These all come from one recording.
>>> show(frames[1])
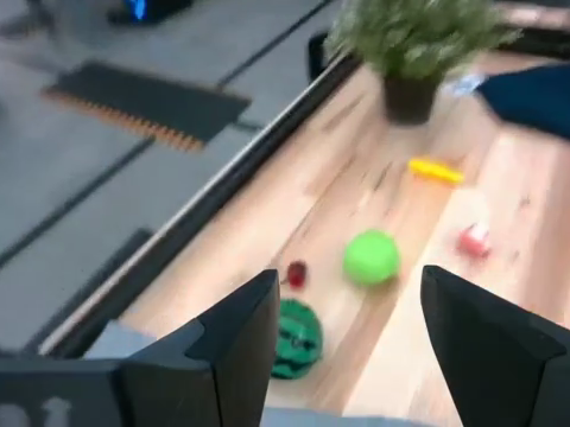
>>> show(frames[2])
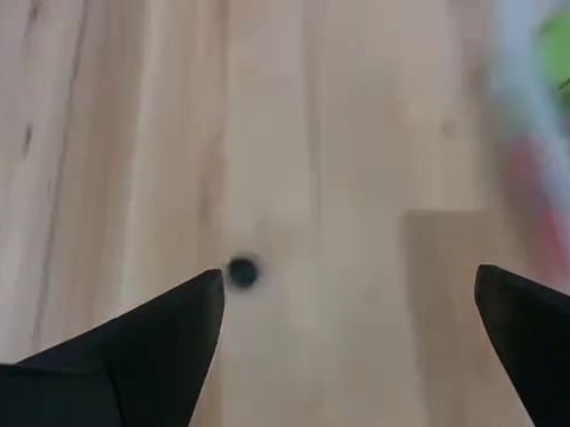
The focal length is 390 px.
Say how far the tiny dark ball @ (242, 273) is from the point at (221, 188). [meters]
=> 0.044 m
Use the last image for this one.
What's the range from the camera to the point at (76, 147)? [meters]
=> 0.196 m
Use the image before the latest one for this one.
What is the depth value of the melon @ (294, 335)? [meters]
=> 0.284 m
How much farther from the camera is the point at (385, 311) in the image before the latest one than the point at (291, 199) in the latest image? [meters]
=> 0.149 m
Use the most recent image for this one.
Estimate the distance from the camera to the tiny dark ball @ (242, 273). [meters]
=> 0.179 m
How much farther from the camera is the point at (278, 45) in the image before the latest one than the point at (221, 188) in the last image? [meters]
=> 2.529 m
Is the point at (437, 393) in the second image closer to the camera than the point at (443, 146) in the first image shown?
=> yes
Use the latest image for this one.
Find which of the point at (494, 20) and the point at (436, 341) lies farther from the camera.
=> the point at (494, 20)
